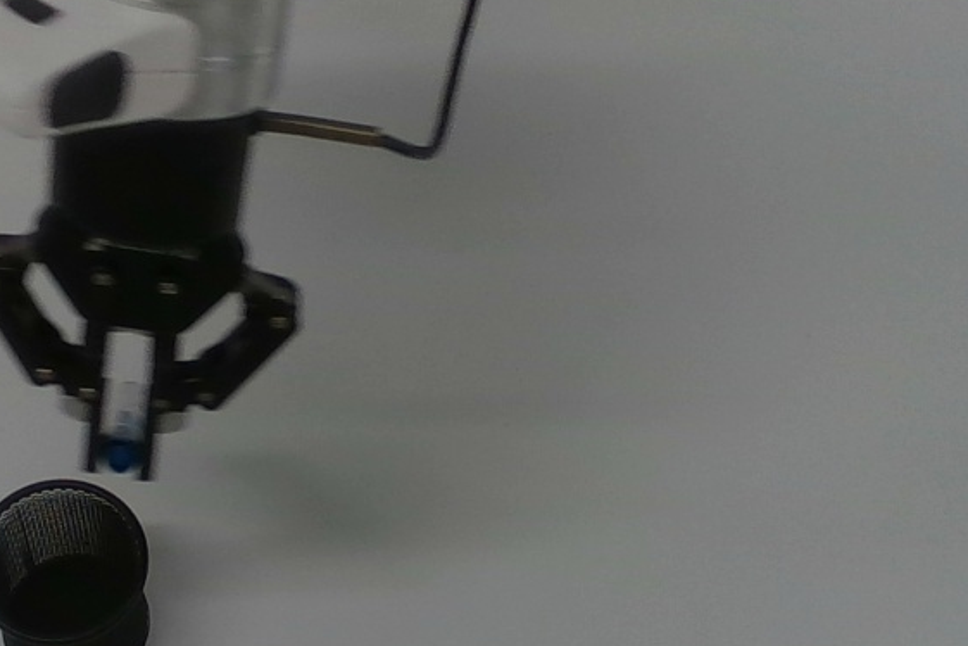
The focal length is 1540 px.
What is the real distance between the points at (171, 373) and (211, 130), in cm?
11.4
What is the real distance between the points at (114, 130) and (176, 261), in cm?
7.1
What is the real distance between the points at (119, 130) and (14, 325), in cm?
10.9
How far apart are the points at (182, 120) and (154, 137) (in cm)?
2.4
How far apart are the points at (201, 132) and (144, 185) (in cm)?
2.7
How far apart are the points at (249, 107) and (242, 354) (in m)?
0.099
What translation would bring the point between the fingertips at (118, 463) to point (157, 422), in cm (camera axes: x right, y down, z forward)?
1.9, -1.7, -2.2
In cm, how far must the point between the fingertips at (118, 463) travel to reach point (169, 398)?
5.1
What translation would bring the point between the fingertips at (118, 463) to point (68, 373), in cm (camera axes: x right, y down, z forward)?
-1.7, -3.7, -3.6
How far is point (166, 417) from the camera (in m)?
0.637
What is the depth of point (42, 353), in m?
0.613
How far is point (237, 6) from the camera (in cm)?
50.2
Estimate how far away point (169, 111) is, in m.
0.532
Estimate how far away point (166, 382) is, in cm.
62.1
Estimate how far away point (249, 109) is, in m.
0.567
